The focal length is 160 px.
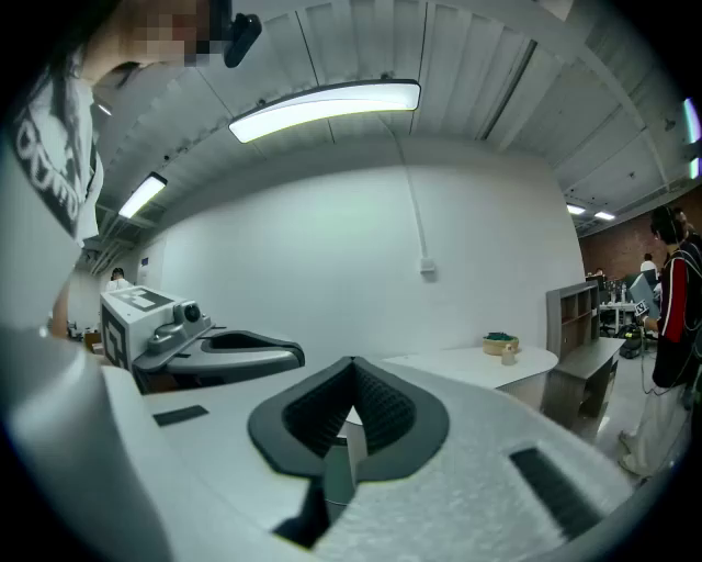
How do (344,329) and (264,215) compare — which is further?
(264,215)

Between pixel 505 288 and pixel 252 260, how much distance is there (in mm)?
2036

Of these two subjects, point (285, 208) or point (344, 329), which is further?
point (285, 208)

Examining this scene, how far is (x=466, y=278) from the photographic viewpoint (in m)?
1.049

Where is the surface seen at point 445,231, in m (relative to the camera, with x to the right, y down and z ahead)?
(0.690, -0.331, 1.111)

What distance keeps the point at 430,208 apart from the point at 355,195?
1.923ft

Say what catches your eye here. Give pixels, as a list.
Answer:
- small container (507, 353)

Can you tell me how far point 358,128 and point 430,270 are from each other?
1.400 meters

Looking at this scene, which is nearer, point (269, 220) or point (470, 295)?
point (470, 295)

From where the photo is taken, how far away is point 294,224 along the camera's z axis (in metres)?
1.261

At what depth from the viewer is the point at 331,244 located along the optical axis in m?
1.198

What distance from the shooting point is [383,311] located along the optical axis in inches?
42.95

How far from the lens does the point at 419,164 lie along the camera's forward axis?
1209mm

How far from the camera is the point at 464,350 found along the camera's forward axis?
0.933m

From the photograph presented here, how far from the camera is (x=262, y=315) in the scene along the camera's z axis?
1.193 m

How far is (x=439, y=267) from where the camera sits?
3.554 ft

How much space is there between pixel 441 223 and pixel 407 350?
0.950m

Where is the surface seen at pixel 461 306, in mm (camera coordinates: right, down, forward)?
(760, 218, 1029)
